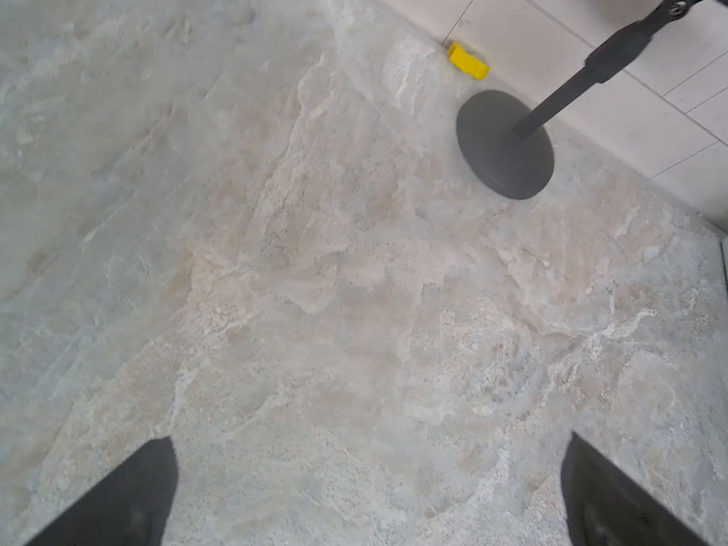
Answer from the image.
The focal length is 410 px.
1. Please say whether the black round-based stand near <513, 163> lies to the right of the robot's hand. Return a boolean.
true
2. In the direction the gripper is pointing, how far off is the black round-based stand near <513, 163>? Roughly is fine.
30cm
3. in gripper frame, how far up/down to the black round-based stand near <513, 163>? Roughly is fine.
4cm down
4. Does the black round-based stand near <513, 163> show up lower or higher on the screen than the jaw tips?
higher
